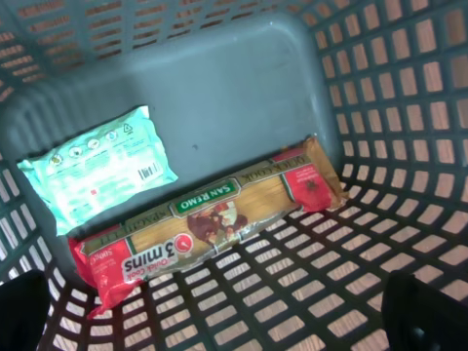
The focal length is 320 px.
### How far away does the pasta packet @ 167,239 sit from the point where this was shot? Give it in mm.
approx. 316 mm

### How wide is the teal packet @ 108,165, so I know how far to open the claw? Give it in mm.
approx. 77 mm

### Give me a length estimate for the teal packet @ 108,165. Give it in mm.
approx. 127 mm

